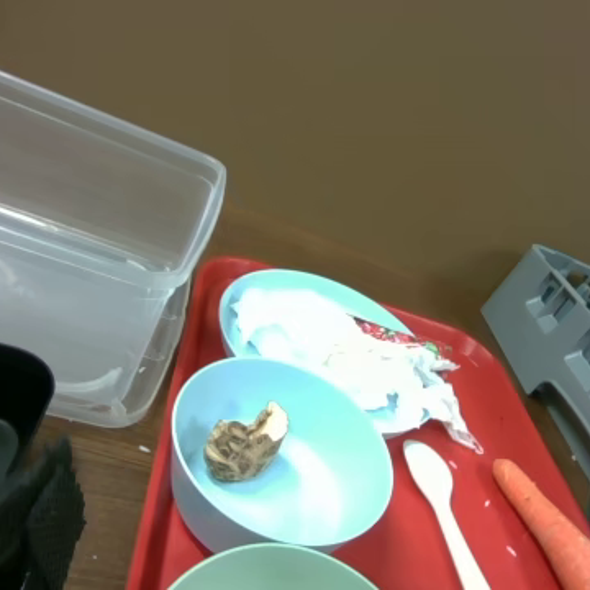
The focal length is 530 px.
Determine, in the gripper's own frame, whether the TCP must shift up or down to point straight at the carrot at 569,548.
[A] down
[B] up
A
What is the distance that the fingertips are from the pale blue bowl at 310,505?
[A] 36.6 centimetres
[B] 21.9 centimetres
B
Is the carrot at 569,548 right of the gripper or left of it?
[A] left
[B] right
B
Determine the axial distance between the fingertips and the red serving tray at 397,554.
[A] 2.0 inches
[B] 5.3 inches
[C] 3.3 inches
B
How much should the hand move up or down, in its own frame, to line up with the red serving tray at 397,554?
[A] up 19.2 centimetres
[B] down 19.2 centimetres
B
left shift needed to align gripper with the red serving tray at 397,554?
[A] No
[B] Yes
A
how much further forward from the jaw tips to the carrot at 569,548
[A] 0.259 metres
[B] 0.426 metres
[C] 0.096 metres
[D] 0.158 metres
D
